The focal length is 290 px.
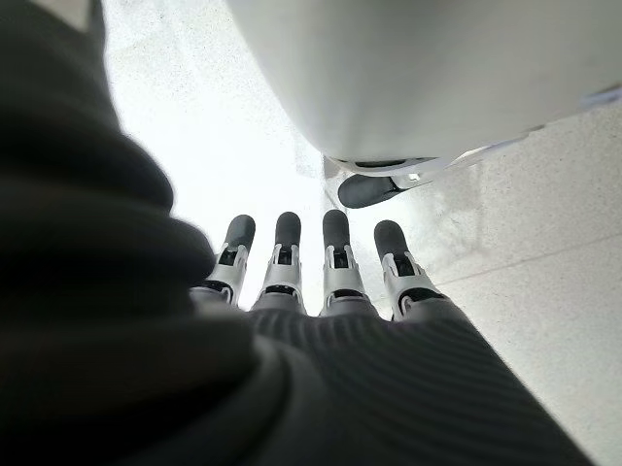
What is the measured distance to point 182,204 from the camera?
59.6 cm

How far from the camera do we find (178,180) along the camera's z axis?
0.59 metres

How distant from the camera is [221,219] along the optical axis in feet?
1.92

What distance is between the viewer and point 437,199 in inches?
20.14
